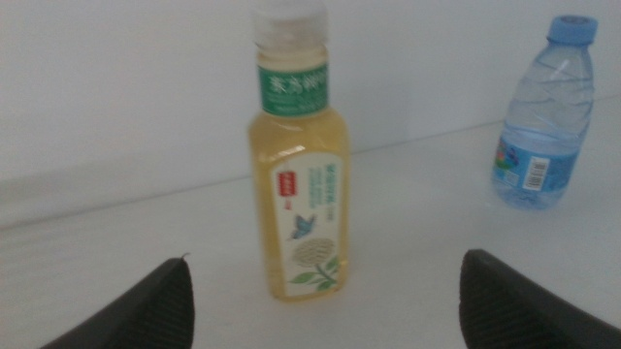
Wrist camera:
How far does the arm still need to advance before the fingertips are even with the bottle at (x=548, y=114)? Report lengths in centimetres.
24.4
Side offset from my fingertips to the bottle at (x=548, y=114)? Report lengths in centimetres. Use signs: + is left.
-18.5
